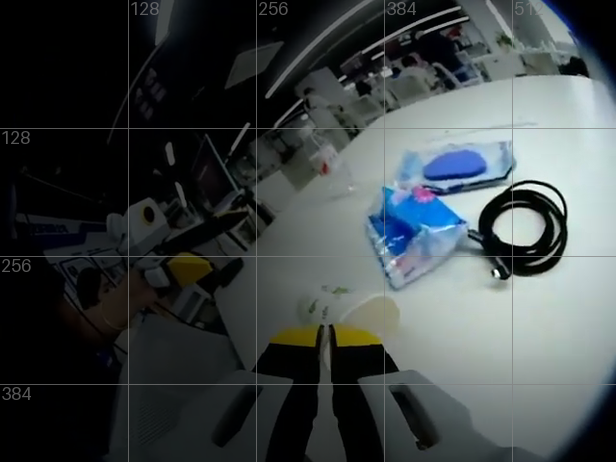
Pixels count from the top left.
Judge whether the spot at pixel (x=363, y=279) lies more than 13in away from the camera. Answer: No
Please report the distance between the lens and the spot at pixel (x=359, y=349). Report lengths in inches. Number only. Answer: 3.0
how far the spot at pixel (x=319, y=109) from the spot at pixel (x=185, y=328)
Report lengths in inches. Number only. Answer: 143.2
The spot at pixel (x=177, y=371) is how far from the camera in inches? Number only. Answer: 6.9
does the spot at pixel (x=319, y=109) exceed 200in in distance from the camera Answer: No
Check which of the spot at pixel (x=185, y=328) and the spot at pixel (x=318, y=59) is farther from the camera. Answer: spot at pixel (x=318, y=59)
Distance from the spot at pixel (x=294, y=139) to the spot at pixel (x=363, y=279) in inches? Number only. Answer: 221.8
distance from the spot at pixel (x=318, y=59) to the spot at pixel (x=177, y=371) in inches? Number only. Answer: 250.5
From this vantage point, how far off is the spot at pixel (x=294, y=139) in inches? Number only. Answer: 202.3
